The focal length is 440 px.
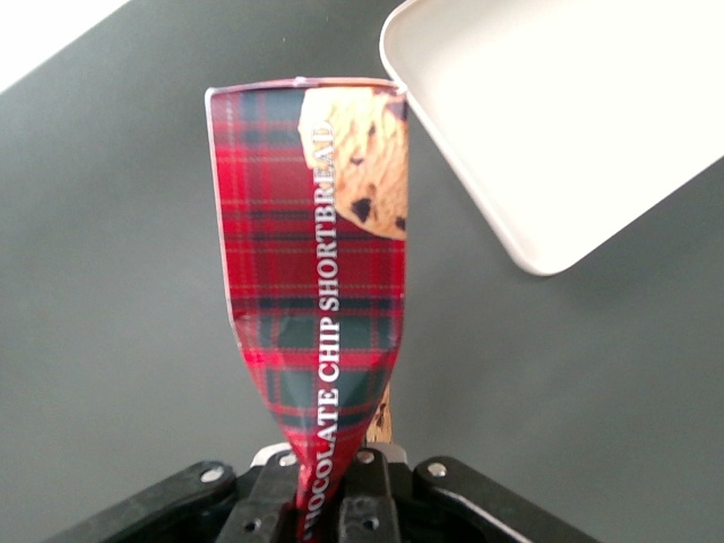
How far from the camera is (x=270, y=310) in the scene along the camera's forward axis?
0.332ft

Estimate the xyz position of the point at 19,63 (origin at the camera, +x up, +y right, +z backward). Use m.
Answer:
(0.176, -0.285, -0.362)

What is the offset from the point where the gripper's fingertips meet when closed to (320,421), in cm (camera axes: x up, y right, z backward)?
(2.0, 0.2, 6.3)

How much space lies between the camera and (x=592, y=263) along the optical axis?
15.27 inches

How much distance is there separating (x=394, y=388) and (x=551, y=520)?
0.308 metres

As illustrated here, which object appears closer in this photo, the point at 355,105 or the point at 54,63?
the point at 355,105

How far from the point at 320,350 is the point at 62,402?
396 millimetres

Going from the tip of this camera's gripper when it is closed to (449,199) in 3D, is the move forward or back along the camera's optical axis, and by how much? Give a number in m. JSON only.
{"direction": "forward", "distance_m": 0.217}

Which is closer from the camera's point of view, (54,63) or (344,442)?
(344,442)

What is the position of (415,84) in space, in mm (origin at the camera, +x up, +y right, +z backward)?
(164, 43, -372)

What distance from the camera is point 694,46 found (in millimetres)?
376

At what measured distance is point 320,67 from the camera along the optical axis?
369 millimetres

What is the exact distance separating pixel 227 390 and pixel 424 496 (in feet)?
1.050

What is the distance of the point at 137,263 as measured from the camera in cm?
37.8

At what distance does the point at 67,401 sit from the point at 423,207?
0.358 m

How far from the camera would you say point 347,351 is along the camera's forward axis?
0.102 metres

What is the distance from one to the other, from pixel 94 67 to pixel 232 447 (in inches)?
13.65

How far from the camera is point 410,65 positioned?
0.370 metres

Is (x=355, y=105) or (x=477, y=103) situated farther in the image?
(x=477, y=103)

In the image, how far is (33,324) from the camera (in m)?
0.380

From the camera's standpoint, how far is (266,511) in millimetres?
88

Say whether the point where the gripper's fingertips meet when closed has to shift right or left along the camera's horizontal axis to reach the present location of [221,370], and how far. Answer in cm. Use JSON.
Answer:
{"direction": "left", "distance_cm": 11.6}

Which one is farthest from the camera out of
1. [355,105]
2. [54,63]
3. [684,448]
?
[684,448]

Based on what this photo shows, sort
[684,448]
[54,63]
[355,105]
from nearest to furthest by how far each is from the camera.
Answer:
[355,105], [54,63], [684,448]

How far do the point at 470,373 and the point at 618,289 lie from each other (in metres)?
0.153

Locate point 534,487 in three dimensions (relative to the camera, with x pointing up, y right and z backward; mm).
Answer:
(-194, 157, -404)

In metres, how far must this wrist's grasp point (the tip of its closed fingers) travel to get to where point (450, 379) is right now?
0.250
